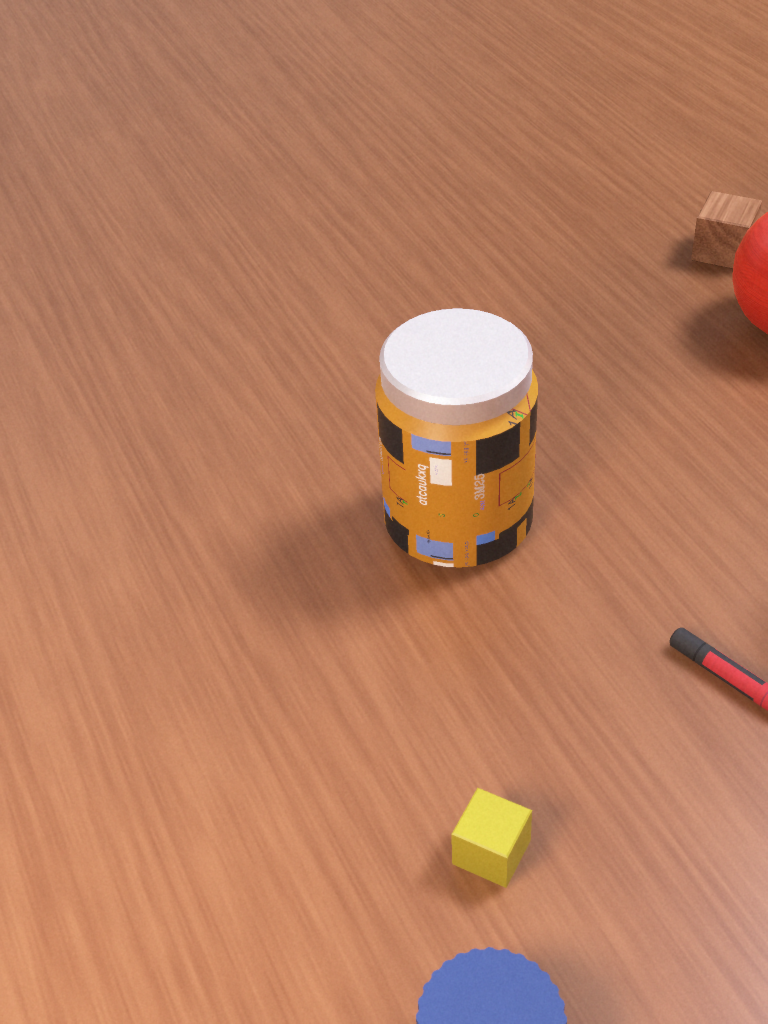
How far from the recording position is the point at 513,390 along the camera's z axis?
1.822 ft

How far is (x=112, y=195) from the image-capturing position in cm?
87.4

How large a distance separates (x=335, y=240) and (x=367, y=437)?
0.187m

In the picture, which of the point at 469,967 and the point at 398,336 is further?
the point at 398,336

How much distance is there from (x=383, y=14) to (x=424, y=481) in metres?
0.602

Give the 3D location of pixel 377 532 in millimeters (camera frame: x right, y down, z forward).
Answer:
(-3, 10, 641)

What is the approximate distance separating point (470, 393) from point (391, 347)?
1.83 inches

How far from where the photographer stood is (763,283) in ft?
2.267

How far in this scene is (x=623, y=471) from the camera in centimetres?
66.3

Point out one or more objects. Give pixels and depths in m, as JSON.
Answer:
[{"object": "jar", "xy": [457, 436], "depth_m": 0.559}, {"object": "block", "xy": [491, 837], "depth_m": 0.493}]

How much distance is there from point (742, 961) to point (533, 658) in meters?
0.156

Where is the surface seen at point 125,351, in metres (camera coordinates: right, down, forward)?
(-0.147, -0.091, 0.753)

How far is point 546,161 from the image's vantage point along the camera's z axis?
34.51 inches

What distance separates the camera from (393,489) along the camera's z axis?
1.971 feet

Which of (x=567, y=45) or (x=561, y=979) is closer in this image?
(x=561, y=979)

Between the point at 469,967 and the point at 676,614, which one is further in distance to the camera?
the point at 676,614

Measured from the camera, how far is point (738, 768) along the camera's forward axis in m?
0.536

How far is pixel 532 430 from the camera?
0.583m
